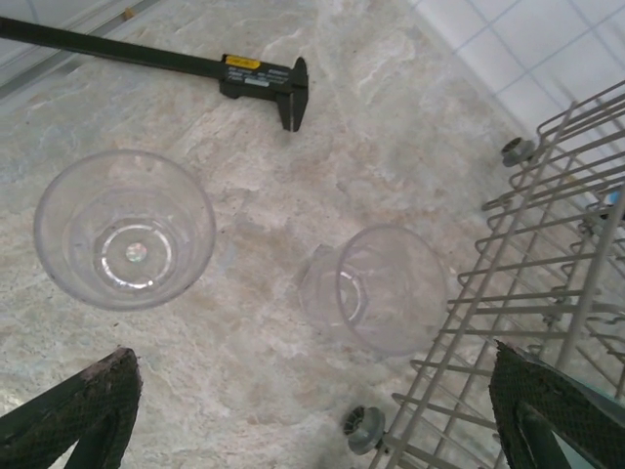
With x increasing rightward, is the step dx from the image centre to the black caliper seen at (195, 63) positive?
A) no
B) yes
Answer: A
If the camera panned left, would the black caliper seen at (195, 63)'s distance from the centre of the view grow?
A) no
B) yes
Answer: A
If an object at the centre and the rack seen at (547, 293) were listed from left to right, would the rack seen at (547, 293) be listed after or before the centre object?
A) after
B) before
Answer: A
